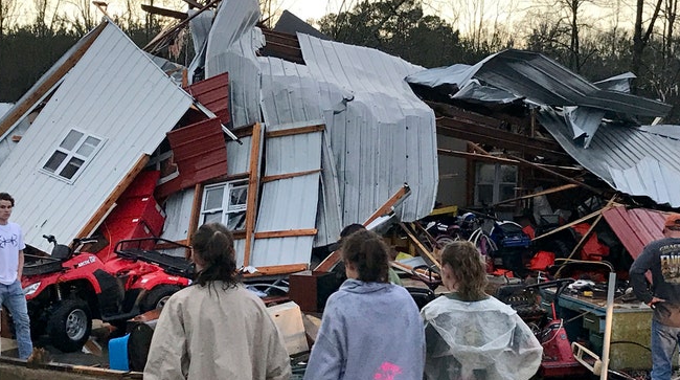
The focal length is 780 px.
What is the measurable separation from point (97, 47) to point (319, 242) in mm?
5689

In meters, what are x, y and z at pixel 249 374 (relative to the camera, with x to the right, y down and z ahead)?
(-0.40, 0.81, 3.43)

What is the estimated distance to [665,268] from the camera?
617 centimetres

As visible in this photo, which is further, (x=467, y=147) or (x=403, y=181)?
(x=467, y=147)

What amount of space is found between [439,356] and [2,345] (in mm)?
6987

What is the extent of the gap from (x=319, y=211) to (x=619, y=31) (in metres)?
27.6

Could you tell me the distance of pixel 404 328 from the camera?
349 centimetres

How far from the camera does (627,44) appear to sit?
115 ft

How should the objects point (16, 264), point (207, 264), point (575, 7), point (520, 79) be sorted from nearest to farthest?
point (207, 264), point (16, 264), point (520, 79), point (575, 7)

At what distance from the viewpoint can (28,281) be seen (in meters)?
9.41

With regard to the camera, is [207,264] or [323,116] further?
[323,116]

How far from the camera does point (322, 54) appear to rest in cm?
1727

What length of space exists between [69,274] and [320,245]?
4440 millimetres

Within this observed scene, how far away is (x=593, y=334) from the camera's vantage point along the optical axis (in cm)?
792

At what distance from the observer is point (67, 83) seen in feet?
47.8

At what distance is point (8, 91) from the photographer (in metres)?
35.7

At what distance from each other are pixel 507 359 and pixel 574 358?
12.9 feet

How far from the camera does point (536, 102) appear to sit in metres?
16.1

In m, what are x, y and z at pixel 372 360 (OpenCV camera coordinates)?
(0.15, 0.75, 3.40)

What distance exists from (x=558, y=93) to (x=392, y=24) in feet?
62.2

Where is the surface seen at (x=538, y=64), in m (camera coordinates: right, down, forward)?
(4.18, -2.65, 16.32)

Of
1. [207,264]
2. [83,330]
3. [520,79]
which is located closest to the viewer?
[207,264]
